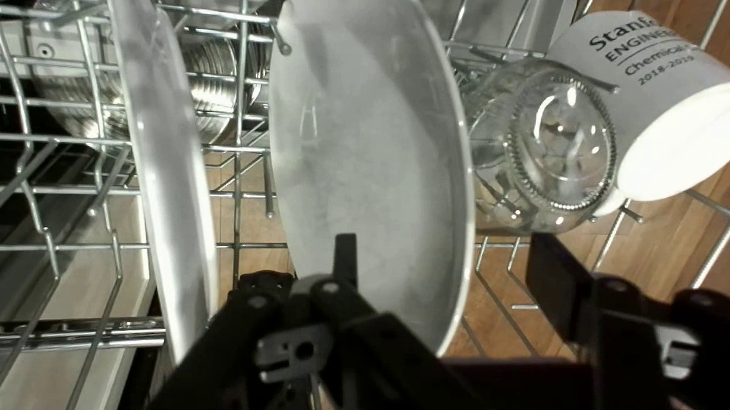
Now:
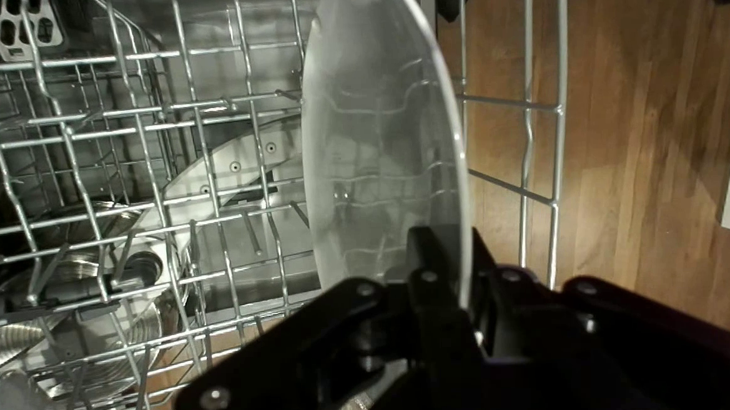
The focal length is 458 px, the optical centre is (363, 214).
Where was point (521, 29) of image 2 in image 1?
out of view
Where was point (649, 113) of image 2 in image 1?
out of view
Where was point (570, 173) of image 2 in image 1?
hidden
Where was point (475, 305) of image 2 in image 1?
on the gripper
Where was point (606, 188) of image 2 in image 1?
hidden
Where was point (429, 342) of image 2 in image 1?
on the gripper
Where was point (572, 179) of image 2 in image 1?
hidden
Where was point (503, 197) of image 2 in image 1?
hidden
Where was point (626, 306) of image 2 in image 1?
on the gripper
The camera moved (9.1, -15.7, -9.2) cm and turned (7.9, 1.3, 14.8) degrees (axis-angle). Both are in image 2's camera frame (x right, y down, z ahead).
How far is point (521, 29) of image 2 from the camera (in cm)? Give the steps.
Same point in image 1: out of view, so can't triangulate
Depth ≈ 104.5 cm
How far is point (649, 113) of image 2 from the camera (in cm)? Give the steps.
Same point in image 1: out of view, so can't triangulate
Depth ≈ 123.8 cm
